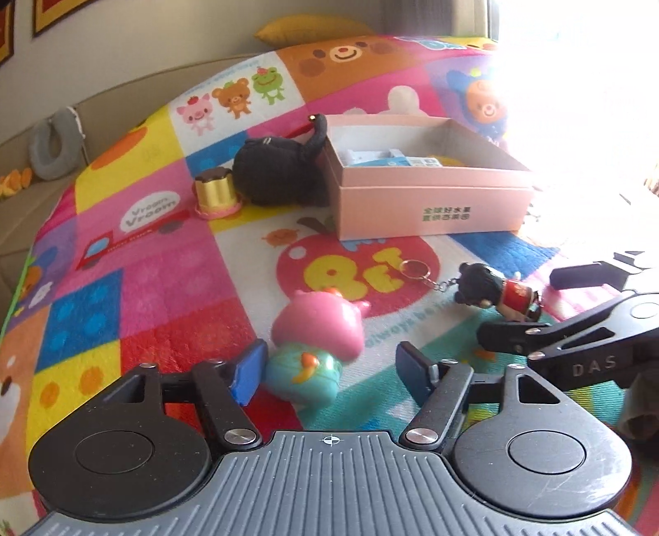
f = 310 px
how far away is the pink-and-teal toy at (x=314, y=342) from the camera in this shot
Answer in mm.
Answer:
Roughly 144 millimeters.
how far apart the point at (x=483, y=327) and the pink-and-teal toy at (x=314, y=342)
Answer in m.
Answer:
0.102 meters
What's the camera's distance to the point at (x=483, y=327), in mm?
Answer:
About 167 millimeters from the camera.
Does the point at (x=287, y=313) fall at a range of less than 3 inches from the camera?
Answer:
No.
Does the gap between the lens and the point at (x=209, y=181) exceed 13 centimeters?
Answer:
Yes.
